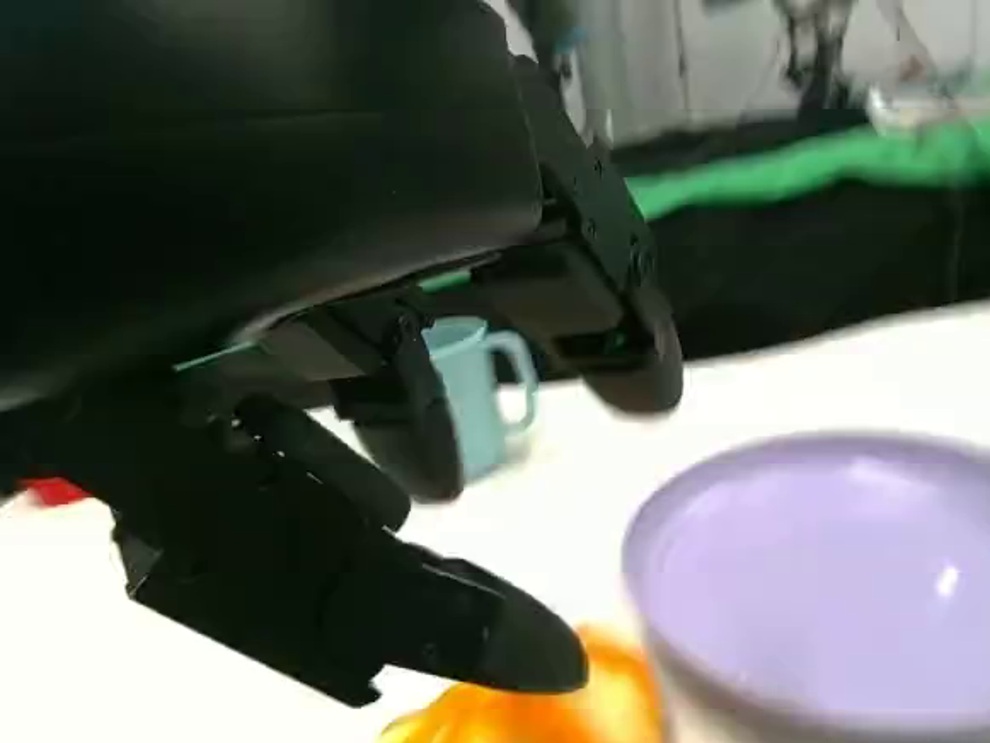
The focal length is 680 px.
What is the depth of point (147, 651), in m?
0.368
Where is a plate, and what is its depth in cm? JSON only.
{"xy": [857, 583], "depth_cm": 30.1}
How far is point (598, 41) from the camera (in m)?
1.772
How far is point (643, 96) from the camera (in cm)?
185.5
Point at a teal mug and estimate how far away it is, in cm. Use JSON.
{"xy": [464, 348], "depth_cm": 42.5}
